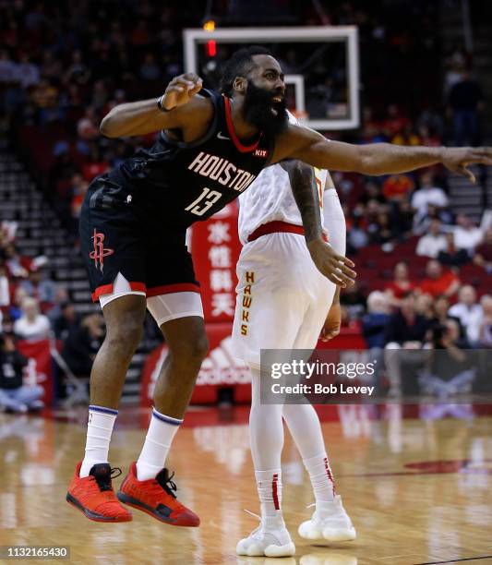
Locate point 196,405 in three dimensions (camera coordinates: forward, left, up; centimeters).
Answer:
(1427, 68, -167)

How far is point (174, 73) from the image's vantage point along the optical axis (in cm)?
2294

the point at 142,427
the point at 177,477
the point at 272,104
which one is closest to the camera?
the point at 272,104

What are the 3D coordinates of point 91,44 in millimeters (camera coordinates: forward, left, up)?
(23406, 3428, 5285)

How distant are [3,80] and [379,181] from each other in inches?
322

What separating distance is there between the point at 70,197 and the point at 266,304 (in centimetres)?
1456

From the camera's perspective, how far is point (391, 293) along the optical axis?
1625 centimetres

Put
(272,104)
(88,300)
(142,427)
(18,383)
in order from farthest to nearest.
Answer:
(88,300) → (18,383) → (142,427) → (272,104)

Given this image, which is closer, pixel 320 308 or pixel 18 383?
pixel 320 308

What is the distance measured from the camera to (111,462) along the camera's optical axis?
865 centimetres

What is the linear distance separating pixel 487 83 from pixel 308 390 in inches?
844

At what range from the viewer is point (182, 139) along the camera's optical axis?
4.87m

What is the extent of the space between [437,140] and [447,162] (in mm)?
17826

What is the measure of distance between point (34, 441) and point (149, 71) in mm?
13878

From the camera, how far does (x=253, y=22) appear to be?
47.6 feet

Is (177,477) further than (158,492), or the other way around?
(177,477)

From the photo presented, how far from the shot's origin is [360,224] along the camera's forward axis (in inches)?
758

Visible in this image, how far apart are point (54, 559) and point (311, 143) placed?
2.32 m

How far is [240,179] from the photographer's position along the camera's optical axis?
504 centimetres

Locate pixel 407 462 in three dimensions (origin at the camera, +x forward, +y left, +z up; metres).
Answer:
(8.46, -1.30, -1.44)

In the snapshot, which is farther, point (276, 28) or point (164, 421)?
point (276, 28)

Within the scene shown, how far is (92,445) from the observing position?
16.2ft

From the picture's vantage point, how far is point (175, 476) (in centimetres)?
788
